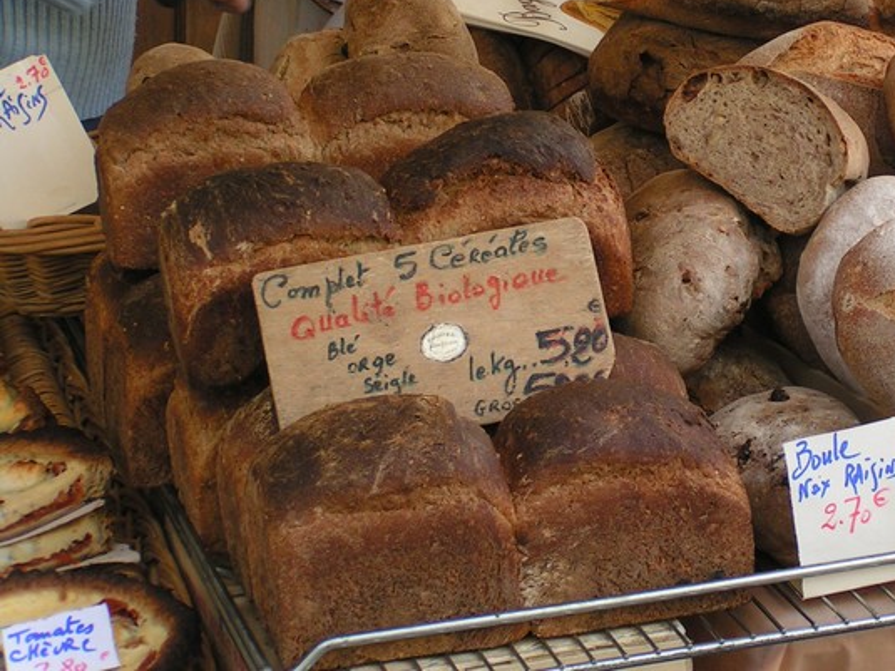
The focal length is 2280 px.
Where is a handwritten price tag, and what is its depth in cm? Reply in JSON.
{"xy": [439, 322], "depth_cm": 124.1}
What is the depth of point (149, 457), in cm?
132.6
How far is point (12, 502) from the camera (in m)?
1.29
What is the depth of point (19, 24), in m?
1.83
